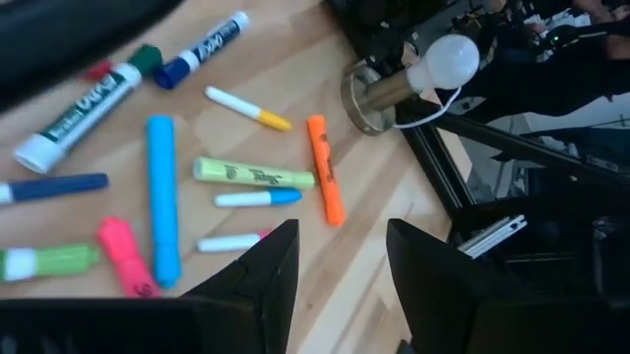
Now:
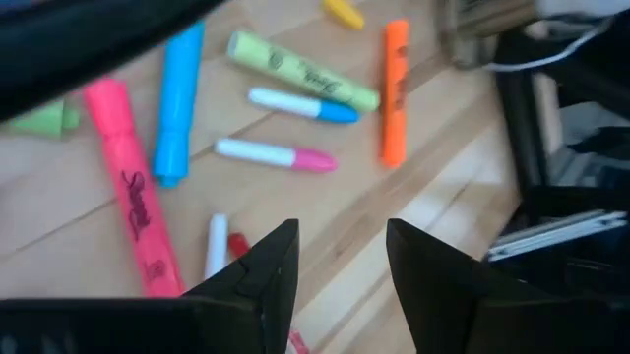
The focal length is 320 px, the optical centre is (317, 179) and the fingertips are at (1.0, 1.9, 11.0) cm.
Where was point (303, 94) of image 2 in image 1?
[255, 190]
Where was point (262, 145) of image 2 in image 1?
[232, 236]
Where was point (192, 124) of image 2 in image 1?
[178, 236]
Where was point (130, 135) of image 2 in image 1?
[135, 257]
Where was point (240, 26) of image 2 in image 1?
[199, 152]
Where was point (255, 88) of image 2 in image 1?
[218, 195]
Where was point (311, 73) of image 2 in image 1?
[258, 174]
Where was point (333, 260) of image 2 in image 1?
[307, 311]
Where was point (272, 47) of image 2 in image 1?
[226, 164]
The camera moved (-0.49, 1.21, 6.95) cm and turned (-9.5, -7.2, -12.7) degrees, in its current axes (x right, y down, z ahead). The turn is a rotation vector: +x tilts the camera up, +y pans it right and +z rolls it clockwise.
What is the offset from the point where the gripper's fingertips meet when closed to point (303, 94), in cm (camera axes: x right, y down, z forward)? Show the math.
In image 1: (255, 190)
Lens distortion: small
With the camera's turn undone = (255, 190) rotated by (9.5, 7.2, 12.7) degrees = (300, 128)
Disparity in y = 128 - 94 = 34 px
Pixels from centre = 128 - 179 = -51 px
Depth = (focal length · move down - pixels from centre · move ahead) / disparity = (320 · 1.21 - (-51) · 6.95) / 34 = (387.2 - (-354.45)) / 34 = 741.65 / 34 = 21.8 cm
Right of the camera = (x - centre x) · depth / focal length = (303 - 317) · 21.8 / 320 = -1.0 cm
Down from the camera = (y - centre y) · depth / focal length = (94 - 179) · 21.8 / 320 = -5.8 cm
From the fingertips = (right, down, depth) - fingertips = (-1.0, -5.8, 21.8) - (1.0, 1.9, 11.0) = (-2.0, -7.7, 10.8) cm
Between the fingers? no
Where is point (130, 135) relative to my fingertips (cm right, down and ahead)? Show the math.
In image 1: (135, 257)
Lens distortion: small
With the camera's turn undone = (135, 257) rotated by (9.5, 7.2, 12.7) degrees = (181, 166)
Disparity in x = 181 - 130 = 51 px
Pixels from centre = 181 - 317 = -136 px
Depth = (focal length · move right - pixels from centre · move ahead) / disparity = (320 · (-0.49) - (-136) · 6.95) / 51 = (-156.8 - (-945.2)) / 51 = 788.4 / 51 = 15.5 cm
Right of the camera = (x - centre x) · depth / focal length = (130 - 317) · 15.5 / 320 = -9.1 cm
Down from the camera = (y - centre y) · depth / focal length = (135 - 179) · 15.5 / 320 = -2.1 cm
From the fingertips = (right, down, depth) - fingertips = (-9.1, -2.1, 15.5) - (1.0, 1.9, 11.0) = (-10.1, -4.0, 4.5) cm
Between the fingers? no
